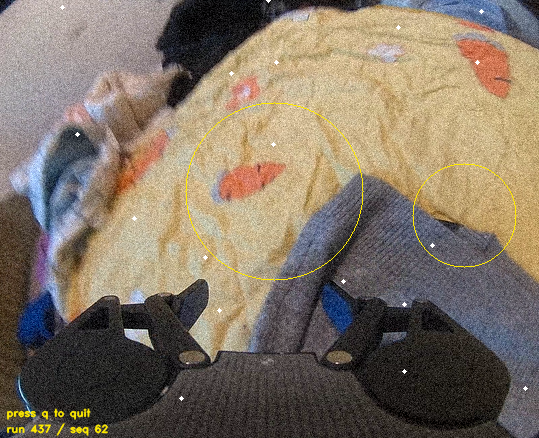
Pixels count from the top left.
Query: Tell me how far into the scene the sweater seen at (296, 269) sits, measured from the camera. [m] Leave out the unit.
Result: 0.161
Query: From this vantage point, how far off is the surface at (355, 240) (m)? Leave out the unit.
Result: 0.193
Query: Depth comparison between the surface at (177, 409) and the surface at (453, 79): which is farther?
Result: surface at (453, 79)
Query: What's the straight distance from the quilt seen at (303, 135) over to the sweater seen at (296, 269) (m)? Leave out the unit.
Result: 0.195
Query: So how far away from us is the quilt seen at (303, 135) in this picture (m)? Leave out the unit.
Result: 0.294
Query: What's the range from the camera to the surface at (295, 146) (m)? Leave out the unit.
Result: 0.292
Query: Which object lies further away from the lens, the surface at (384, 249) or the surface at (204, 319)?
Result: surface at (204, 319)
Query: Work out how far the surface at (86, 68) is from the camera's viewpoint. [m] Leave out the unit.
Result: 1.203
